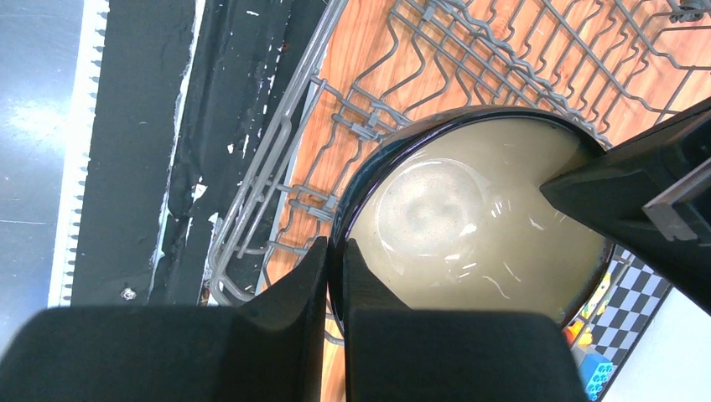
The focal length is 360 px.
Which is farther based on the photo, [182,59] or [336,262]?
[182,59]

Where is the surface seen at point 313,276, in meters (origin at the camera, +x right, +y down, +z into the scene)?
(-0.011, 0.022, 0.099)

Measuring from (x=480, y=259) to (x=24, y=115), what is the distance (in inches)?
11.94

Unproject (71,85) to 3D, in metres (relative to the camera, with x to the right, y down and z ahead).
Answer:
(-0.190, -0.077, 0.242)

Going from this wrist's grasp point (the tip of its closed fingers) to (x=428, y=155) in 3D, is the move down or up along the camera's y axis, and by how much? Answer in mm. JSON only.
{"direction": "up", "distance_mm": 40}

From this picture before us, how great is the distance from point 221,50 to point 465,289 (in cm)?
23.9

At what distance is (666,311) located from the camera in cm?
62.8

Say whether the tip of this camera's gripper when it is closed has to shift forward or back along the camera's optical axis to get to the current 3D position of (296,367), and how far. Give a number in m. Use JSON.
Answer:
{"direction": "back", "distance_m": 0.096}

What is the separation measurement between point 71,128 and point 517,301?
0.305m

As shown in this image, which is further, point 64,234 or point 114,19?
point 64,234

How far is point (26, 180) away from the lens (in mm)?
251

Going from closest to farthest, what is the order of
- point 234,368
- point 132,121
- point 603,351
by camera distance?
point 234,368 < point 132,121 < point 603,351

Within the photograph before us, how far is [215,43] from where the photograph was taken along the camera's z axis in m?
0.268

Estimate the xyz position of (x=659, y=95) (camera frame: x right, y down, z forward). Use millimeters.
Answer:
(410, -137, 477)

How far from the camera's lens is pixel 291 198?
1.081ft

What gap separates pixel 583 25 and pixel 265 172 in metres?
0.373

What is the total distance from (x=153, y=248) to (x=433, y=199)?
0.239m

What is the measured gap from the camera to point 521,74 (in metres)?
0.376

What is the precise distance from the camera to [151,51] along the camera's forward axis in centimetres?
25.1

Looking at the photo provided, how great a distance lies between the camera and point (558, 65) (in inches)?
15.38

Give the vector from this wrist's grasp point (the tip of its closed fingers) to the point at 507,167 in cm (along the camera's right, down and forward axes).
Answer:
(7.7, -3.4, 1.6)

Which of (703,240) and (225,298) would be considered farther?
(225,298)

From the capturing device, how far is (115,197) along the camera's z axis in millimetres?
274

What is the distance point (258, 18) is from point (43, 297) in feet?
0.899

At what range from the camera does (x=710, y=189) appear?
7.4 centimetres

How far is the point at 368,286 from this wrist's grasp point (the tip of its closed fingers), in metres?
0.057

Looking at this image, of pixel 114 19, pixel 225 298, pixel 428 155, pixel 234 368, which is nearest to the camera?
pixel 234 368
